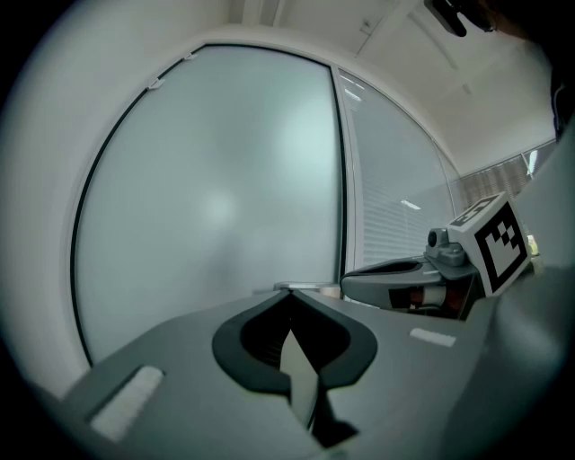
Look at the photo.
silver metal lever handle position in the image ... silver metal lever handle not found
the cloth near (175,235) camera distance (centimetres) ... not in this picture
door pane (x, y) ... (216,207)
